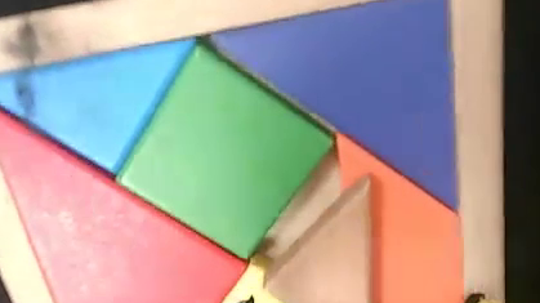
[INFO] the green square - width: 36 mm
[INFO] real distance the red triangle located at (134,279) to the pale tan triangle located at (320,279): 48 mm
